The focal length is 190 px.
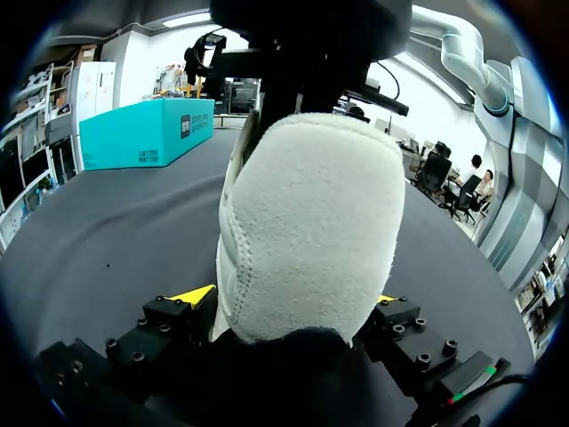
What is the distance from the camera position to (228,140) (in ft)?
1.803

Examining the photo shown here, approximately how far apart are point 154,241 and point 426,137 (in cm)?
444.8

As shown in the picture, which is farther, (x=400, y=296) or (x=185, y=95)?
(x=185, y=95)

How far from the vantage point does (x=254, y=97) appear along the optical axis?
2.183m

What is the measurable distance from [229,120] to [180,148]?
2694 millimetres

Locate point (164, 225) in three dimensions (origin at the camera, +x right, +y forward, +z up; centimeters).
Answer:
(-12.8, 17.3, -0.8)

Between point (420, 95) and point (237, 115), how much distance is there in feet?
11.367

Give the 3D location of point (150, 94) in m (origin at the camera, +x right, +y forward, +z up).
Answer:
(-2.316, 2.134, 2.161)

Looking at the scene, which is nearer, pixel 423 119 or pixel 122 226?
pixel 122 226

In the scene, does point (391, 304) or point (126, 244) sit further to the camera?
point (126, 244)

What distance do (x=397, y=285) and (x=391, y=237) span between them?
138 millimetres

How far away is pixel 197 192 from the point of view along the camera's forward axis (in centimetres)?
24.1

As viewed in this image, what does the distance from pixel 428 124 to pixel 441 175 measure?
1400 millimetres

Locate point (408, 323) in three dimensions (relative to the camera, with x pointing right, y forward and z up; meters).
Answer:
(0.054, 0.058, -0.046)

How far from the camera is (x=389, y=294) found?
5.48 inches

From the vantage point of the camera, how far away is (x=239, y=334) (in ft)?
0.203

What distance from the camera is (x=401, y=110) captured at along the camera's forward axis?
0.087 meters

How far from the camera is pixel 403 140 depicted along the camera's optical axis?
8.385ft

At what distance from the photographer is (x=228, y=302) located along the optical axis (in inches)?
2.46

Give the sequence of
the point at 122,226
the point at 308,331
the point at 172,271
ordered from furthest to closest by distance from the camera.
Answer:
the point at 122,226, the point at 172,271, the point at 308,331

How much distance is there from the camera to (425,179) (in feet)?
7.984

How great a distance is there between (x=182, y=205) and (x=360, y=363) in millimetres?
241

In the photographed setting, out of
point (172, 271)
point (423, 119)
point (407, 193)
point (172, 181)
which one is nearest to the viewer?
point (172, 271)
